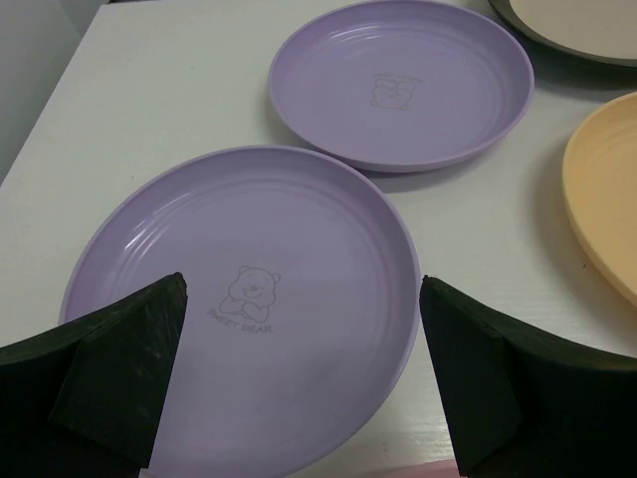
| camera depth of the spot at [180, 170] | 0.262 m. |
| lilac plate in view | Yes. |
| closer to viewer the spot at [131, 415] vs the spot at [223, 119] | The spot at [131, 415]. |
